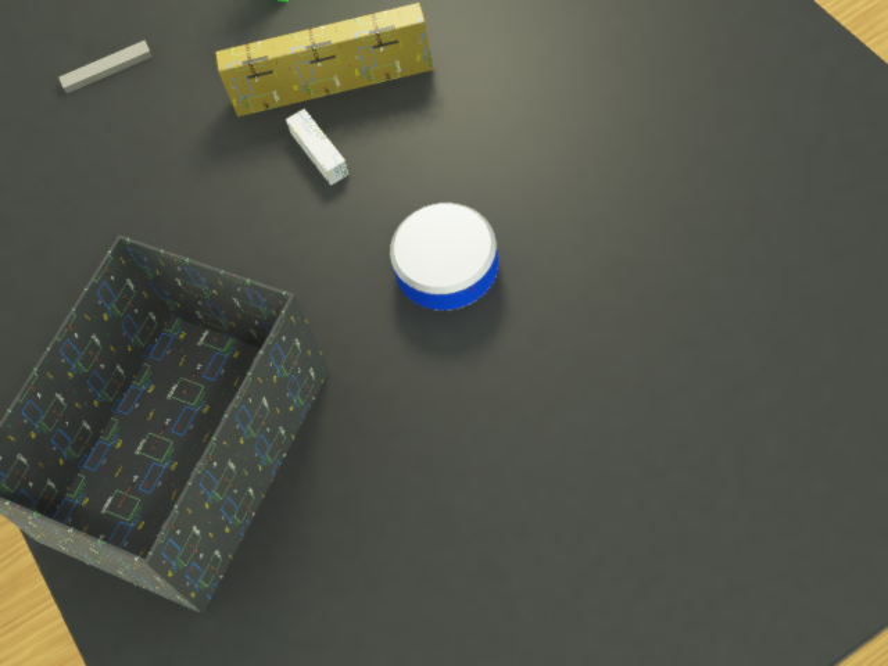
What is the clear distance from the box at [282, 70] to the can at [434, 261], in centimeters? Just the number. 16.4
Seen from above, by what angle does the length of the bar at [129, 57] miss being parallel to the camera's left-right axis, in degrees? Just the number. 25
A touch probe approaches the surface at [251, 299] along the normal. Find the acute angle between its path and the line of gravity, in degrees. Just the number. 90
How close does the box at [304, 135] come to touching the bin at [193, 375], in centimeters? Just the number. 16.1
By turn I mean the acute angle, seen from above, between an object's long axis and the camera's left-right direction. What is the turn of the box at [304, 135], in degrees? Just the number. 57
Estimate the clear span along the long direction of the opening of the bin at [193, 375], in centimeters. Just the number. 20.4
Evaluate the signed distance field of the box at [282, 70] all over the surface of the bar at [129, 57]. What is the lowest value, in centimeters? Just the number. 10.2
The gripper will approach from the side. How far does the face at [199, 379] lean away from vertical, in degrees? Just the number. 90
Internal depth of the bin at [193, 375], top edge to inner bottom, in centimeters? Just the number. 12.0
